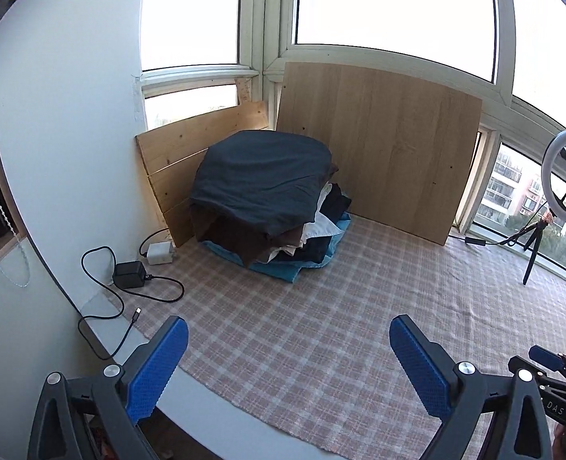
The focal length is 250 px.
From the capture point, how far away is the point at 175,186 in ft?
1.604

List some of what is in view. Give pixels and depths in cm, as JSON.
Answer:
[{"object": "dark navy garment", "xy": [261, 175], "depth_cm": 42.7}, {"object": "white plug", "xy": [160, 252], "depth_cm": 47.0}, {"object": "plaid-covered table", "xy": [333, 334], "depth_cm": 36.0}, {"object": "black power adapter", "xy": [130, 274], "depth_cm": 40.2}]

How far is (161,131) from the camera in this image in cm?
42.1

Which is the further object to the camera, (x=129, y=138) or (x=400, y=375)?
(x=129, y=138)

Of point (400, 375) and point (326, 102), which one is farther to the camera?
point (326, 102)

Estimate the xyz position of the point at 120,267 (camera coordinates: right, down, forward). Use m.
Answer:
(-0.331, 0.071, 0.413)

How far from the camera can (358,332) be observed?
0.360 m

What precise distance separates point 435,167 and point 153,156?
25.59 inches

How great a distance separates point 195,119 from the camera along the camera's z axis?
1.594 feet

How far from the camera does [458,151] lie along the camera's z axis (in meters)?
0.472

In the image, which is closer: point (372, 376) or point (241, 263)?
point (372, 376)

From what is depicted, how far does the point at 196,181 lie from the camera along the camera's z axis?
0.432m

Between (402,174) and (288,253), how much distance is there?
1.233ft

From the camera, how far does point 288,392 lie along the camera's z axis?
28.2cm

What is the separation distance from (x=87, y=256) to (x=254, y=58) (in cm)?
69.9

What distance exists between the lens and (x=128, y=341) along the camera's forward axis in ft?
1.068

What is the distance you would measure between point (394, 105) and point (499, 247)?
557 mm

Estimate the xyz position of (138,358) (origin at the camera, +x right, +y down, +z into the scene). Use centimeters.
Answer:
(-5.4, 4.7, 7.0)
